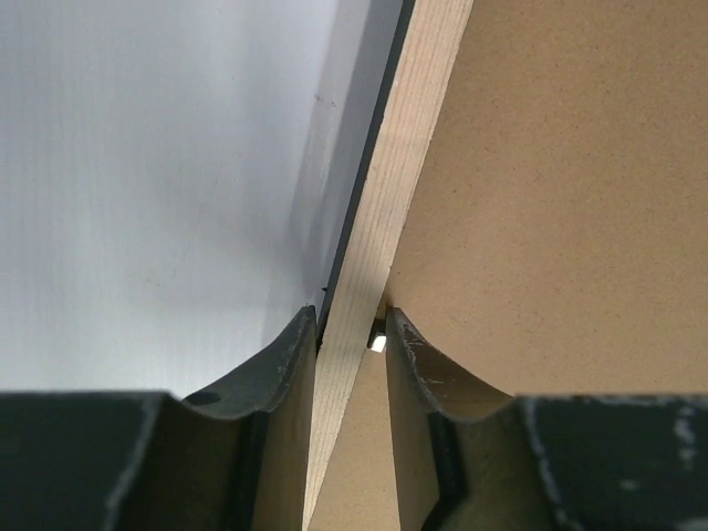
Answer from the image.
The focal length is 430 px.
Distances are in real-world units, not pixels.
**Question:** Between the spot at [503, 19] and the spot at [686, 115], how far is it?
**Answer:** 7.1 cm

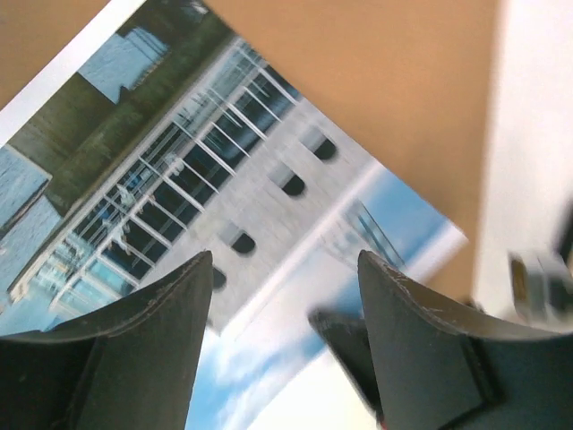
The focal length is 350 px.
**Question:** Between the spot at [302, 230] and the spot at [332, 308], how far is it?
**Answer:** 6.7 cm

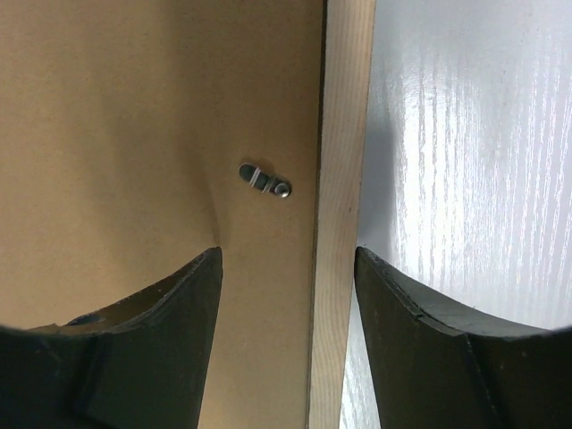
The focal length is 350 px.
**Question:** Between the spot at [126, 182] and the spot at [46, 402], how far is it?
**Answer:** 12.4 cm

